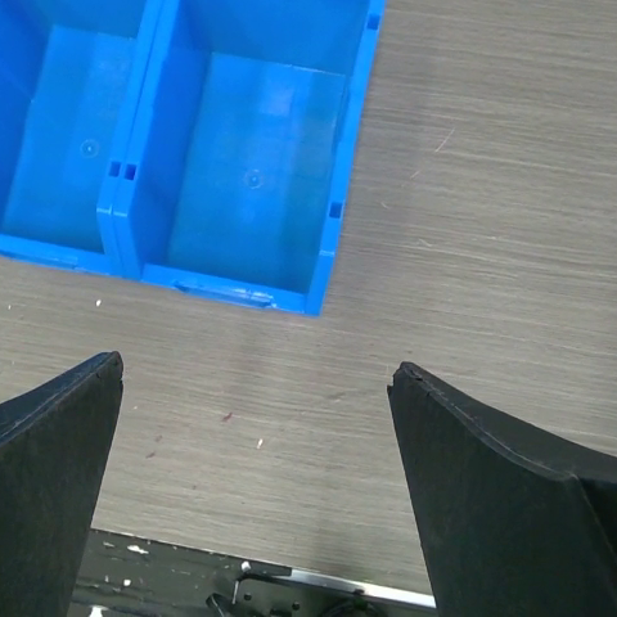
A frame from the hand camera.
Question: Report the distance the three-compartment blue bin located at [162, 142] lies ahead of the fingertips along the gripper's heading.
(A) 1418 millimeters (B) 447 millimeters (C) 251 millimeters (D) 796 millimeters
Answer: (C)

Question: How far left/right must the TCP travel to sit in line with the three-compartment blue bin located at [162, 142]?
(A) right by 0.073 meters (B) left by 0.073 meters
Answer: (B)

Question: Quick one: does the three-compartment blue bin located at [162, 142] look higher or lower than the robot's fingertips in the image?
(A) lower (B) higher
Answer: (B)

